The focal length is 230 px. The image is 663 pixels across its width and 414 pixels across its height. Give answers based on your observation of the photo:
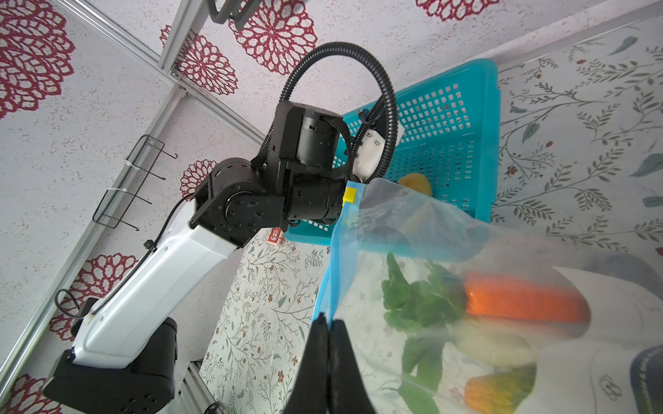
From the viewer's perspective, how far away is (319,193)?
26.8 cm

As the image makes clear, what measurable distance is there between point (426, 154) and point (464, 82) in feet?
0.42

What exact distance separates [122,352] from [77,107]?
64.9 cm

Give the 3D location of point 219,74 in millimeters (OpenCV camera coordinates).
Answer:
(-321, -345, 675)

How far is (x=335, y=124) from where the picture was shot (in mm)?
233

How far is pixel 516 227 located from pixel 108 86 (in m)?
0.95

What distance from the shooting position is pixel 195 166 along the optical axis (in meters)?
0.76

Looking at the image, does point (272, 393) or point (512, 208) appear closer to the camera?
point (512, 208)

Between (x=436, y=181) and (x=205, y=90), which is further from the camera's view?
(x=205, y=90)

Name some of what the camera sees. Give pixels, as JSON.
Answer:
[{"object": "zip-top bag", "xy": [413, 222]}, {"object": "carrot", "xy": [520, 301]}]

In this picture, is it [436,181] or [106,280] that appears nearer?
[436,181]

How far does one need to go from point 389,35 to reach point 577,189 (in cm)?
38.6

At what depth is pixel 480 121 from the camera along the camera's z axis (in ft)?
1.20

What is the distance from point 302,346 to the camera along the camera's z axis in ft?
1.48

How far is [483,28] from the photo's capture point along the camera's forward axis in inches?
15.78

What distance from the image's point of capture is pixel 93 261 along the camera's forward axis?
585mm

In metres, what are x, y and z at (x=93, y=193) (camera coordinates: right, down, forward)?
(-0.607, -0.018, 0.593)

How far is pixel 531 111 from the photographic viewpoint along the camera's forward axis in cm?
34.1
